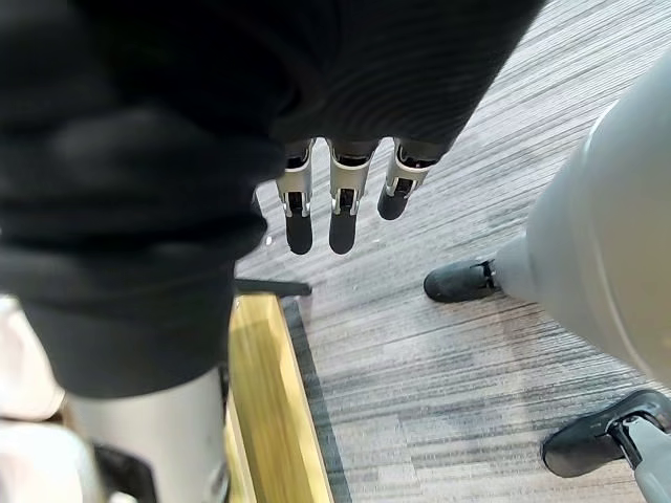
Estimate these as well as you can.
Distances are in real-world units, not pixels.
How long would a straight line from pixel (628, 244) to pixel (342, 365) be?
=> Approx. 53.5 cm
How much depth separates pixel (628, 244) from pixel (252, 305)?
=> Approx. 45.6 cm
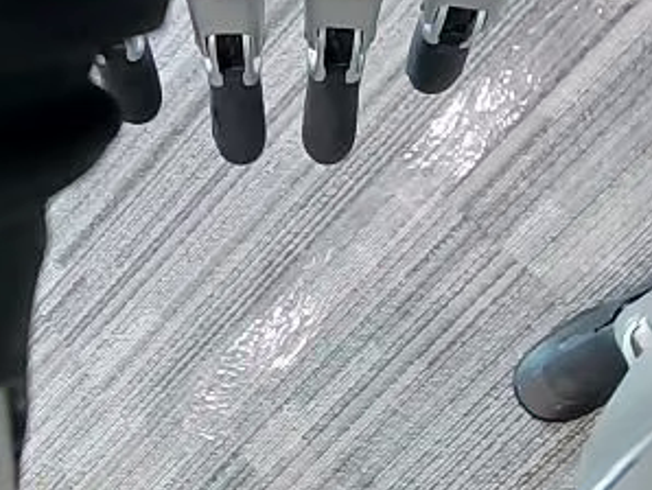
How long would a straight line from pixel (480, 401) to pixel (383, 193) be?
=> Approx. 18.6 cm
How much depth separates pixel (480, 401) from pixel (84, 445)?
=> Approx. 10.5 cm
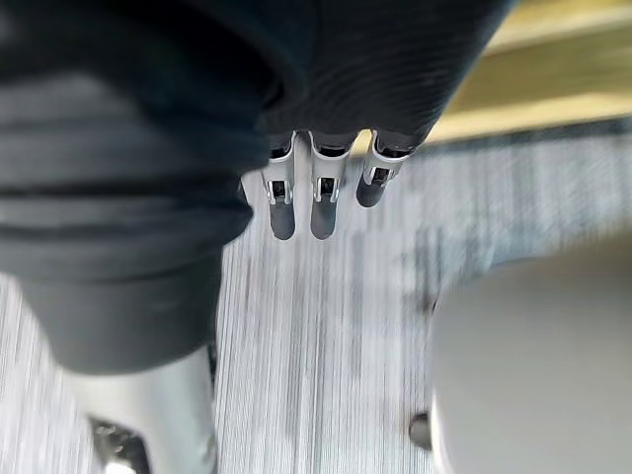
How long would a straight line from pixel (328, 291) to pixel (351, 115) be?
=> Approx. 54.1 cm
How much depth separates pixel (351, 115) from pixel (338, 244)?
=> Approx. 53.1 cm
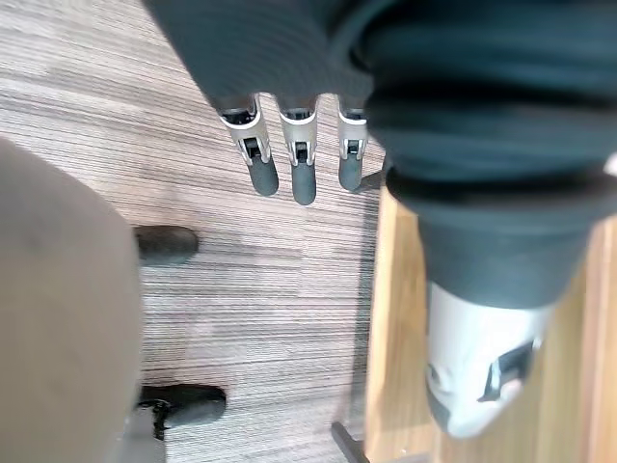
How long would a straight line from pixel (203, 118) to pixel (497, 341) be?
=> Approx. 55.6 cm
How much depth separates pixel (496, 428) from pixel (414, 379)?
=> Approx. 22.6 cm
